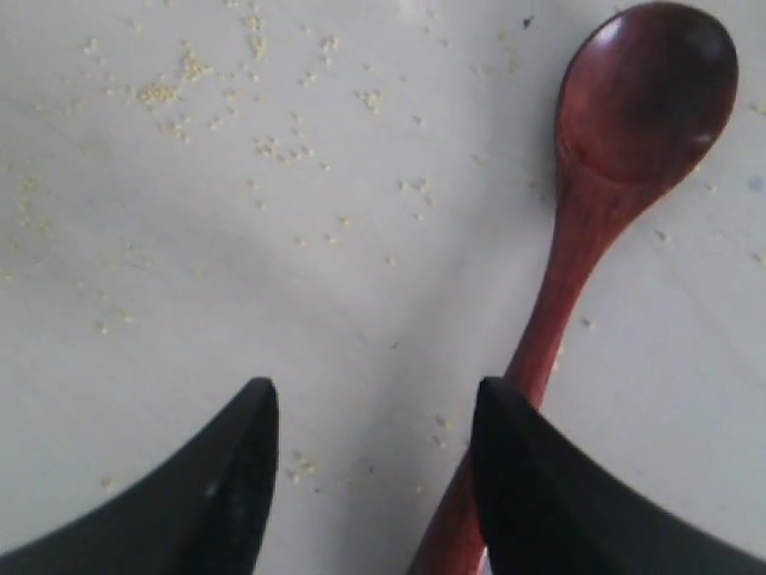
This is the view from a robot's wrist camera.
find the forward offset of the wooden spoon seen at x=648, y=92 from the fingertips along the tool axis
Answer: Roughly 2.1 in
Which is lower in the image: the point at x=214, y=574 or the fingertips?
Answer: The point at x=214, y=574
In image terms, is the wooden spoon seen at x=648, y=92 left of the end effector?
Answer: Nope
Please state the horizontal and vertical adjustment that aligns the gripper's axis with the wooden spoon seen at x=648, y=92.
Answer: Right: 2.7 in; up: 2.3 in
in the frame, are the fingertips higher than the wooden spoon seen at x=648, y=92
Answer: Nope
